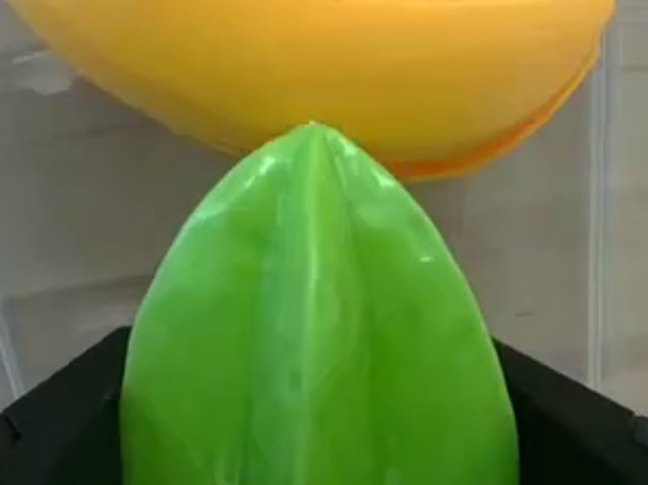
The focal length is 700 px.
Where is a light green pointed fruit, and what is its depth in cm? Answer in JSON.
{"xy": [318, 432], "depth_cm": 7.5}
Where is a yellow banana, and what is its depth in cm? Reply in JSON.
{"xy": [262, 20], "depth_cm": 8.8}
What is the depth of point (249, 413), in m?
0.080
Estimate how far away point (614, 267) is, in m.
0.141
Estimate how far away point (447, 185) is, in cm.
13.0
